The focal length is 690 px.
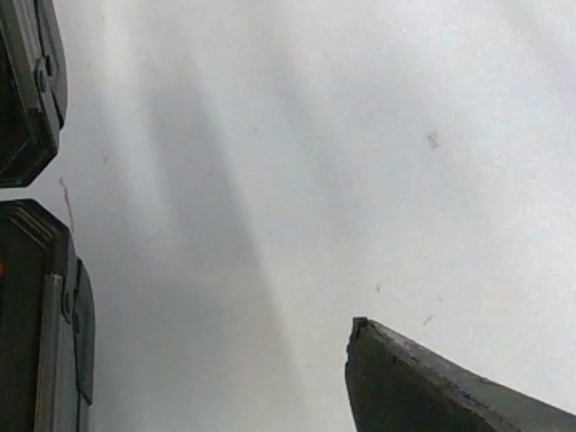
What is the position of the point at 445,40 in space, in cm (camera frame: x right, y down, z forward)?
(6.2, -7.2, 30.9)

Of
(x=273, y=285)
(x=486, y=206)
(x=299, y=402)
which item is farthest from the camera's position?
(x=486, y=206)

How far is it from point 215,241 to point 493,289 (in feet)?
0.310

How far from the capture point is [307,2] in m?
0.319

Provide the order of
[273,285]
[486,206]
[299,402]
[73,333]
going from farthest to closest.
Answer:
[486,206], [273,285], [299,402], [73,333]

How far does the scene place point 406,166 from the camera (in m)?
0.273

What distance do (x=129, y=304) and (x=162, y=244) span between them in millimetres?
26

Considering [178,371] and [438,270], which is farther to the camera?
[438,270]

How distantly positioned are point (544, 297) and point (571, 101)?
0.088m

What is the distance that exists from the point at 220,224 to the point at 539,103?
0.133m

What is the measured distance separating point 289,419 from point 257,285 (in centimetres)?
4.8

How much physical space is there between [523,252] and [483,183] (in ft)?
0.098

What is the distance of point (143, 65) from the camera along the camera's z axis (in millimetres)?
295

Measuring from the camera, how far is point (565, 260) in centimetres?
25.5

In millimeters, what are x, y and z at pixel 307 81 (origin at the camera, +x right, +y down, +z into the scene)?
(6, -55, 294)

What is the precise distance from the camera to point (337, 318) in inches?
9.34

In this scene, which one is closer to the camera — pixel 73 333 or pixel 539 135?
pixel 73 333

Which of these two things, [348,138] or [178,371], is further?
[348,138]

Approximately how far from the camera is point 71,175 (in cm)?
26.2

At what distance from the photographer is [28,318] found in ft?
0.570

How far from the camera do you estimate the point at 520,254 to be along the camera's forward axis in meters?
0.255

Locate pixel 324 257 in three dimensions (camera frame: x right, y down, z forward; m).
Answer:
(0.012, 0.015, 0.250)

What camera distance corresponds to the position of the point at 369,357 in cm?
13.9
